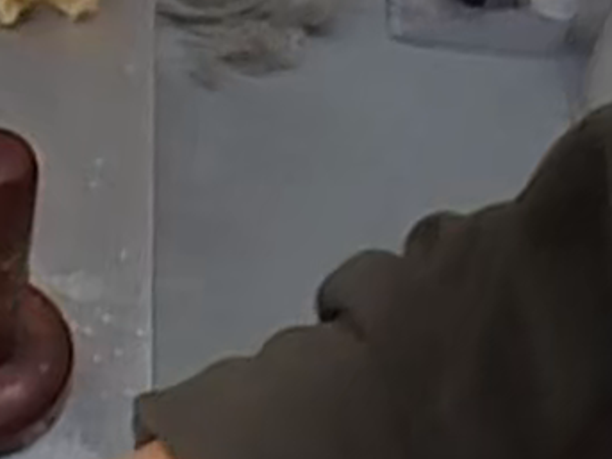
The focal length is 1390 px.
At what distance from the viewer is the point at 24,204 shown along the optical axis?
42.1 cm

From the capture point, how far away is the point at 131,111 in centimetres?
61.5

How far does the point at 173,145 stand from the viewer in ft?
5.575

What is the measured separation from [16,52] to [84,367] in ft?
0.568

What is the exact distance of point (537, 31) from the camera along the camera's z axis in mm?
1905

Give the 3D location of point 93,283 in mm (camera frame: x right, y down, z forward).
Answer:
(-85, 21, 549)

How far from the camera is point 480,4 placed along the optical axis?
6.224ft

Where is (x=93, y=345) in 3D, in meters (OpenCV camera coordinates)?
(-0.081, 0.044, 0.527)

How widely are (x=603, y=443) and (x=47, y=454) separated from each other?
24.7 centimetres

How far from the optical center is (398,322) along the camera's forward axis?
39.8cm

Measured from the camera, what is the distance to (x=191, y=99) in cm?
171.8

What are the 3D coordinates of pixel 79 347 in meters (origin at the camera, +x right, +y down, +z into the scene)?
(-0.086, 0.045, 0.523)

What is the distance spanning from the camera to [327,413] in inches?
14.75

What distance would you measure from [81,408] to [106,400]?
0.010m

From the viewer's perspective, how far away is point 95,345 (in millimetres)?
527
